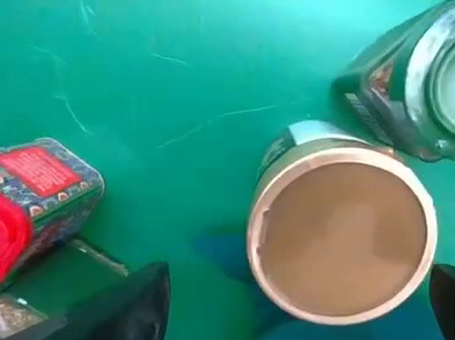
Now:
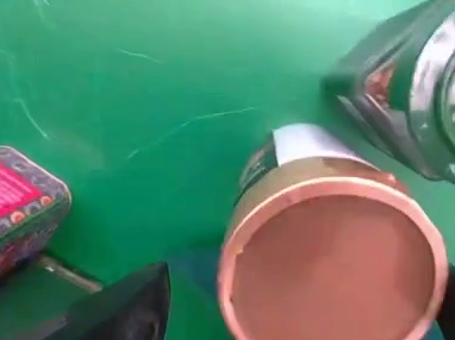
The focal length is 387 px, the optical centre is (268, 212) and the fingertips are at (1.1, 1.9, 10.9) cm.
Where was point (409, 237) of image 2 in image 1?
[405, 201]
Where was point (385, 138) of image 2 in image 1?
[385, 126]
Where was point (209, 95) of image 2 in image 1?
[231, 95]
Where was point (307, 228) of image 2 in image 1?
[320, 191]
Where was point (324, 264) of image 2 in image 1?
[334, 224]
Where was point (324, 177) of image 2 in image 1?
[335, 148]
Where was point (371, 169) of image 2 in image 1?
[373, 146]
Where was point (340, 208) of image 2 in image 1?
[348, 176]
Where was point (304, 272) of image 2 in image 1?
[317, 232]
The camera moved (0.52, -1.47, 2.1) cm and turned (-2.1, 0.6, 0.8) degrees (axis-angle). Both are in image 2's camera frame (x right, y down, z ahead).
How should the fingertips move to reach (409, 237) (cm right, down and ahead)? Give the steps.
Match in image 1: (405, 201)
Lens distortion: small
Corrected for the turn = (405, 201) rotated by (2.1, -0.6, -0.8) degrees = (400, 185)
Shift in y = 185 - 237 = -52 px
Pixels from centre = 185 - 212 = -27 px
Depth = (focal length · move down - pixels from centre · move ahead) / shift = (387 · (-1.47) - (-27) · 2.1) / (-52) = (-568.89 - (-56.7)) / (-52) = -512.19 / (-52) = 9.8 cm
Right of the camera = (x - centre x) · depth / focal length = (409 - 268) · 9.8 / 387 = 3.6 cm
Down from the camera = (y - centre y) · depth / focal length = (237 - 212) · 9.8 / 387 = 0.6 cm
Offset = (right, down, depth) - fingertips = (3.6, 0.6, 9.8) - (1.1, 1.9, 10.9) = (2.5, -1.3, -1.1) cm
Would closing now pinch that exact spot? maybe
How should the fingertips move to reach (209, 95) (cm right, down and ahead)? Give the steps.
Match in image 1: (231, 95)
Lens distortion: small
Corrected for the turn = (231, 95) rotated by (2.1, -0.6, -0.8) degrees = (225, 80)
Shift in x = 225 - 209 = 16 px
Pixels from centre = 225 - 268 = -43 px
Depth = (focal length · move right - pixels from centre · move ahead) / shift = (387 · 0.52 - (-43) · 2.1) / 16 = (201.24 - (-90.3)) / 16 = 291.54 / 16 = 18.2 cm
Right of the camera = (x - centre x) · depth / focal length = (209 - 268) · 18.2 / 387 = -2.8 cm
Down from the camera = (y - centre y) · depth / focal length = (95 - 212) · 18.2 / 387 = -5.5 cm
Offset = (right, down, depth) - fingertips = (-2.8, -5.5, 18.2) - (1.1, 1.9, 10.9) = (-3.9, -7.4, 7.3) cm
Would closing now pinch that exact spot? no
